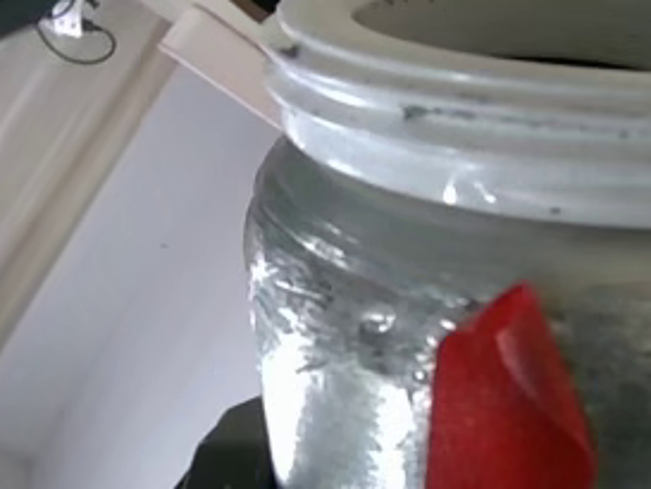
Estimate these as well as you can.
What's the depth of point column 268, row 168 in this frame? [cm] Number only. 7
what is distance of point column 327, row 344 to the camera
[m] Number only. 0.06
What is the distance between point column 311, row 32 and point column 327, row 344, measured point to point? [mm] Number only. 21
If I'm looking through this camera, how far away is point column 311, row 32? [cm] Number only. 6
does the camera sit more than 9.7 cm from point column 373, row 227 Nope.
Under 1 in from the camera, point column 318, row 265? Nope.
